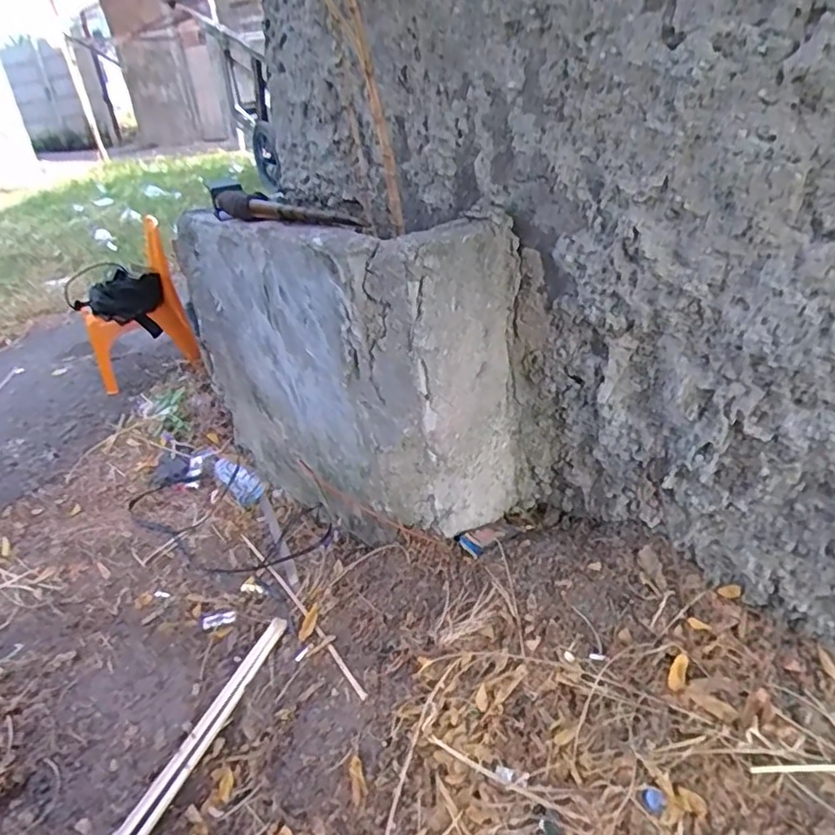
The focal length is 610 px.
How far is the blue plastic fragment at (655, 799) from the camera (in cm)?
74.3
